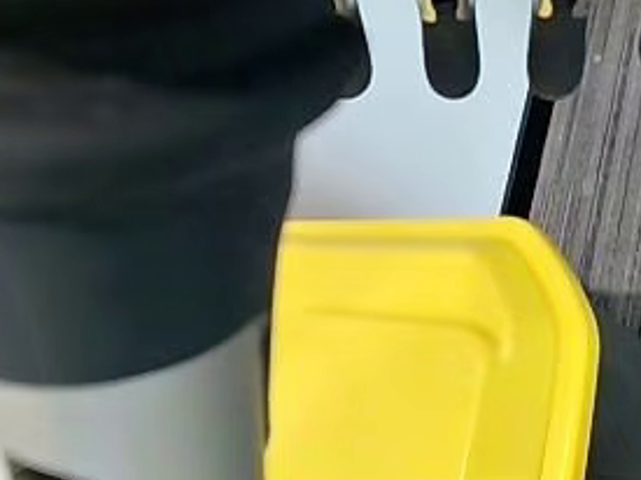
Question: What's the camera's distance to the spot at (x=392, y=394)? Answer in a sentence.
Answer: In this image, the depth of the spot at (x=392, y=394) is roughly 0.345 m.

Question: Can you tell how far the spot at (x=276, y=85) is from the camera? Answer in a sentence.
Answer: The spot at (x=276, y=85) appears at a camera distance of 0.058 m.

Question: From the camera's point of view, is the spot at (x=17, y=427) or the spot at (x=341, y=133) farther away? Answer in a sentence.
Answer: Out of the spot at (x=341, y=133) and the spot at (x=17, y=427), the one further from the camera is the spot at (x=341, y=133).

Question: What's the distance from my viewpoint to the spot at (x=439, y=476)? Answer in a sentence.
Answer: The image puts the spot at (x=439, y=476) at a depth of 0.313 m.

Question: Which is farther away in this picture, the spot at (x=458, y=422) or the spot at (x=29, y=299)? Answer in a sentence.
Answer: Between the spot at (x=458, y=422) and the spot at (x=29, y=299), the greater distance from the camera belongs to the spot at (x=458, y=422).

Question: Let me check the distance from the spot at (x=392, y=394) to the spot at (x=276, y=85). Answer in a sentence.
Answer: The real-world distance between the spot at (x=392, y=394) and the spot at (x=276, y=85) is approximately 0.302 m.

